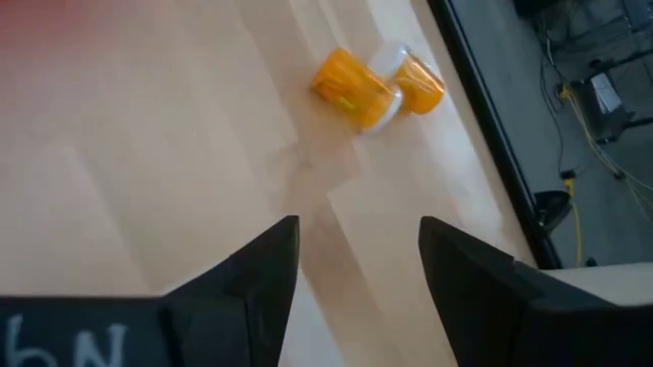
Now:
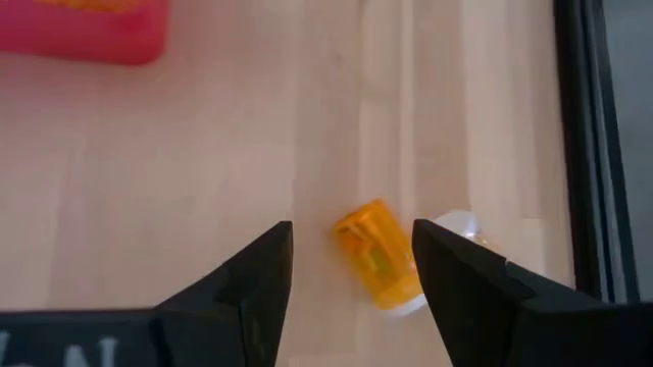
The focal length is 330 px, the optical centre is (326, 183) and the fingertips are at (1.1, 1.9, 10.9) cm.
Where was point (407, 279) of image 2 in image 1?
[374, 106]
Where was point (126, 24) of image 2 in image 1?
out of view
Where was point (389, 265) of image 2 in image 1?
[359, 101]
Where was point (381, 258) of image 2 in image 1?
[353, 99]
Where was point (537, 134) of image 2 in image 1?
out of view
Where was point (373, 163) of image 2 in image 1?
[310, 27]
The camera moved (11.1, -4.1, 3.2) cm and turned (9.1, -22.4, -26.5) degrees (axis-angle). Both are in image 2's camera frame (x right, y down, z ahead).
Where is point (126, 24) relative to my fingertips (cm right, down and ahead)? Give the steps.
In image 1: out of view, so can't triangulate
Estimated depth ≈ 16.8 cm
Right of the camera ≈ -10.3 cm
Down from the camera ≈ -8.2 cm
Offset = (right, down, depth) − fingertips = (-10.3, -8.2, 16.8) − (1.1, 1.9, 10.9) = (-11.4, -10.1, 5.9) cm
Between the fingers? no
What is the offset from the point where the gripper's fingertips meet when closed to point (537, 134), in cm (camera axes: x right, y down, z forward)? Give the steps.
In image 1: out of view, so can't triangulate
Estimated depth ≈ 27.8 cm
Right of the camera ≈ 18.0 cm
Down from the camera ≈ -4.2 cm
Offset = (right, down, depth) − fingertips = (18.0, -4.2, 27.8) − (1.1, 1.9, 10.9) = (16.9, -6.1, 16.9) cm
Between the fingers? no
